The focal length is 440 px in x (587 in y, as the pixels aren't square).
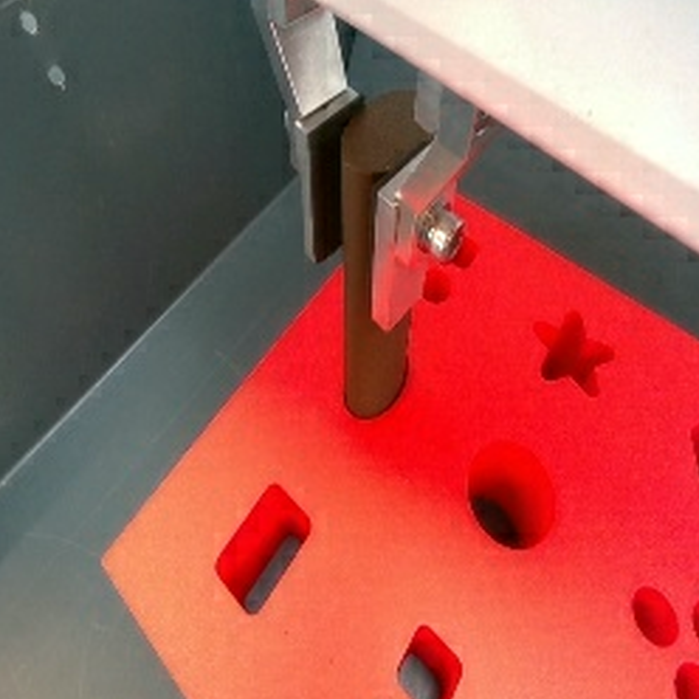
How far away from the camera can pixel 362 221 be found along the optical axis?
13.2 centimetres

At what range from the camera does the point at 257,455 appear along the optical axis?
7.61 inches

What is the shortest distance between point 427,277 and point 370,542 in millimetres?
112

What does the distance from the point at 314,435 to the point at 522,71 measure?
0.149 m

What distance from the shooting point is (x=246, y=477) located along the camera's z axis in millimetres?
189

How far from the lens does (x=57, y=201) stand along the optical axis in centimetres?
24.1

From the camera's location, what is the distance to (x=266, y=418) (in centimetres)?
20.2

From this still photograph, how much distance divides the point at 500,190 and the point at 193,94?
0.710ft

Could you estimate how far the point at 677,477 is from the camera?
0.602 ft

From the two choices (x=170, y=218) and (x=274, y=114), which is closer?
(x=170, y=218)

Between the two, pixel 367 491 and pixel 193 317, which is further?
pixel 193 317

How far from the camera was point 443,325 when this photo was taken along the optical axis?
0.729 ft

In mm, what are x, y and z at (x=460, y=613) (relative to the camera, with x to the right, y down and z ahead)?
(41, 74, 163)

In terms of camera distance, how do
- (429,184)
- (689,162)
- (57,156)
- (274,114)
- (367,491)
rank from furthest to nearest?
(274,114)
(57,156)
(367,491)
(429,184)
(689,162)

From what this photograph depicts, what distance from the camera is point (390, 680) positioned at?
15.4 cm

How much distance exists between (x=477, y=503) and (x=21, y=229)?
0.263 metres

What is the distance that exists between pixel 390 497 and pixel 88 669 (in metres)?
0.156

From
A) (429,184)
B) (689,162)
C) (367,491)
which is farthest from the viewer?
(367,491)

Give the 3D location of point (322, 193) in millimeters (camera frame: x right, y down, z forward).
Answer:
(-9, -38, 141)

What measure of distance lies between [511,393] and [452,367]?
2.8 cm

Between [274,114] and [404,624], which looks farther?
[274,114]

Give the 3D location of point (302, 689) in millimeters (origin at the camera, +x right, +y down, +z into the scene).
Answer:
(-16, 90, 153)

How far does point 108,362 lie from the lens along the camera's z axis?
0.916 feet
